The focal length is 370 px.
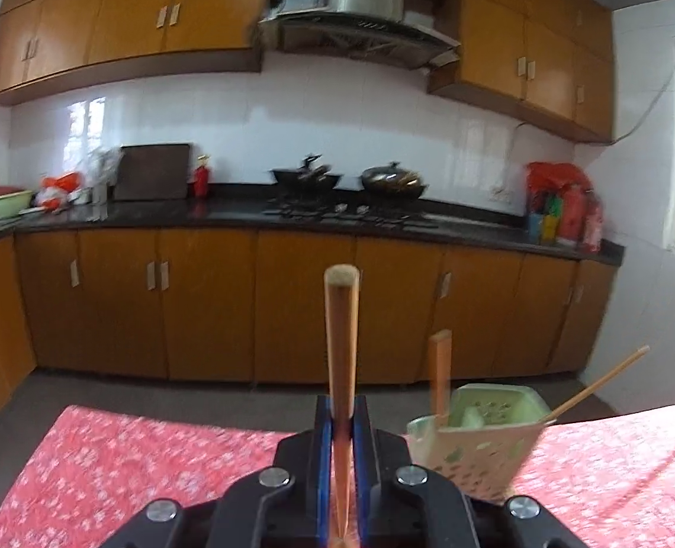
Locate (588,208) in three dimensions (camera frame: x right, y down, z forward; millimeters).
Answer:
(1389, -410, 1667)

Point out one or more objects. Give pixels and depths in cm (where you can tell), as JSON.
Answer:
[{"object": "grey floor", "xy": [154, 390], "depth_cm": 141.1}, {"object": "wooden stick", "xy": [439, 373]}, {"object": "red floral tablecloth", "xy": [118, 494], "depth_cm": 28.7}, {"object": "pale green perforated utensil holder", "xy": [479, 441], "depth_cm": 27.9}, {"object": "thin chopstick", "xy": [601, 382]}, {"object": "wooden chopstick", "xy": [341, 340], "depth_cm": 8.8}]

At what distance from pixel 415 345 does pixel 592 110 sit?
5.550 ft

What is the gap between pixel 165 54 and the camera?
1236mm

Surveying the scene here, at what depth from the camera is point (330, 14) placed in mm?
1203

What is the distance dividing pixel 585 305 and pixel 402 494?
2.060 m

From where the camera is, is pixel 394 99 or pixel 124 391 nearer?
pixel 124 391

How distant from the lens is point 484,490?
31.1cm

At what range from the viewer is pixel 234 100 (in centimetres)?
167.0

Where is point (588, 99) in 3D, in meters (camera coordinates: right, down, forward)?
(1.402, -1.050, 1.530)

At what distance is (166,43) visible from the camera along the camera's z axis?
1.212 metres

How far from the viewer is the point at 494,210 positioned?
202.1 centimetres

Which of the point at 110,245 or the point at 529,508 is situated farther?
the point at 110,245

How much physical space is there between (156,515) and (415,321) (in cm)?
151.9

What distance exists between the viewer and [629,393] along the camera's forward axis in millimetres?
1435

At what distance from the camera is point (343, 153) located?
5.982 feet

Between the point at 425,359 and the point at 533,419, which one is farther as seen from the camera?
the point at 425,359

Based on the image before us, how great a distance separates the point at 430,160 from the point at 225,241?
1.205 meters
